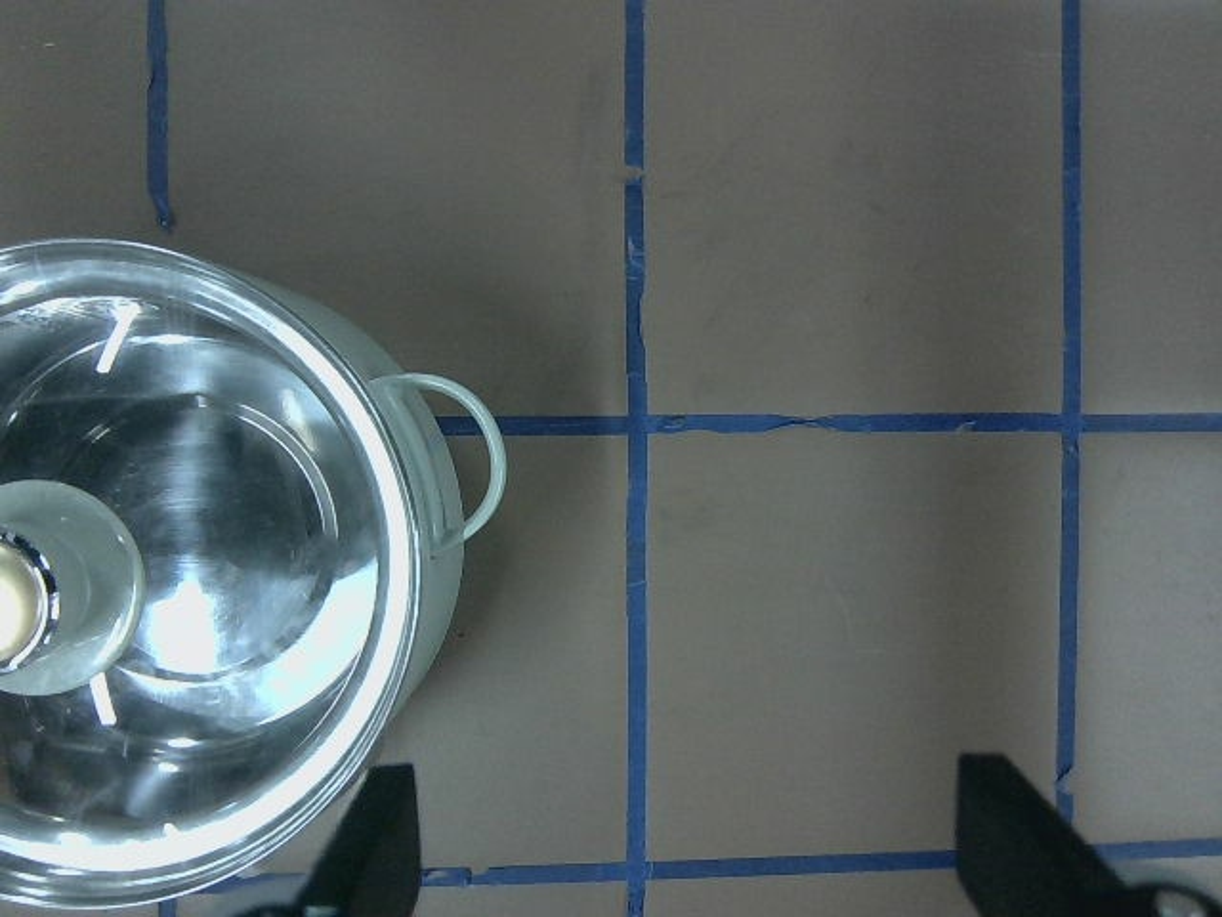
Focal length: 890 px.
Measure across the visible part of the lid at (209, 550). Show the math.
True size ~ 23.1 cm
Endpoints: (209, 266), (209, 881)
Size in the image = 881 - 266 = 615 px
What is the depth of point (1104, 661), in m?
0.48
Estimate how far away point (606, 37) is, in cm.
45.8
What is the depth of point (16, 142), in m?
0.44
